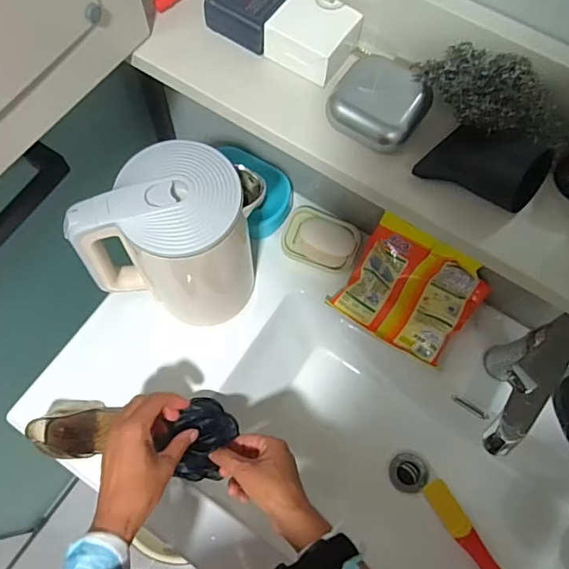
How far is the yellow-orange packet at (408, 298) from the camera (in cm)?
64.6
